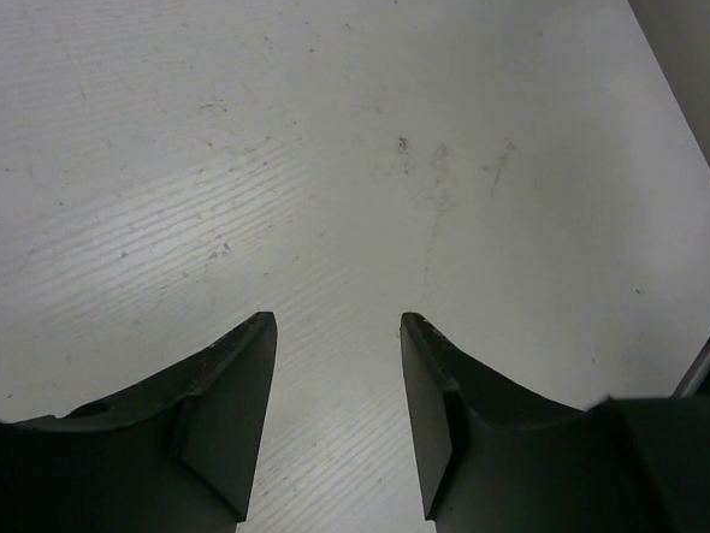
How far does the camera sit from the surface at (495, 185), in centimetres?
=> ~32.2 centimetres
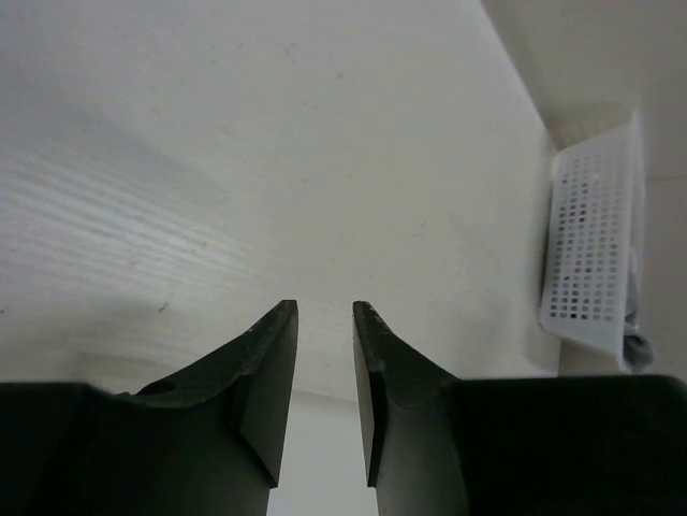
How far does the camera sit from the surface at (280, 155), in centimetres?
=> ~22.4 centimetres
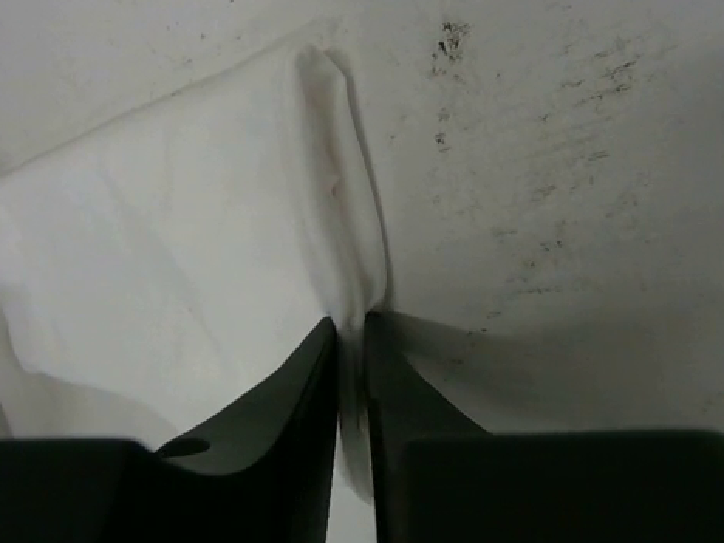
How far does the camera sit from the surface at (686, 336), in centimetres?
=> ~9.6 centimetres
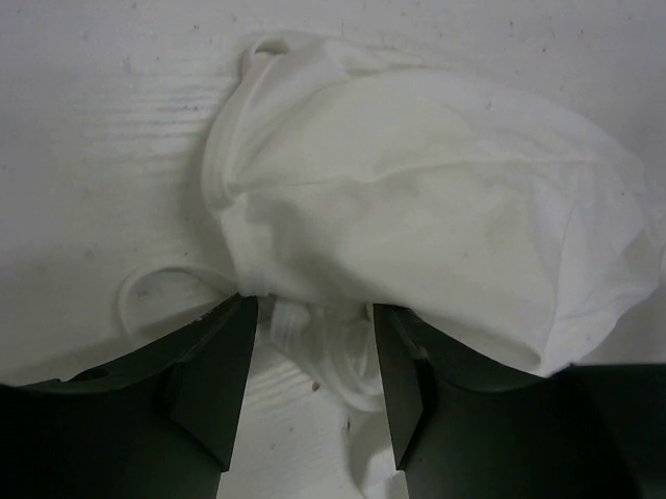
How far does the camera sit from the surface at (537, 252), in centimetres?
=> ~20.5 centimetres
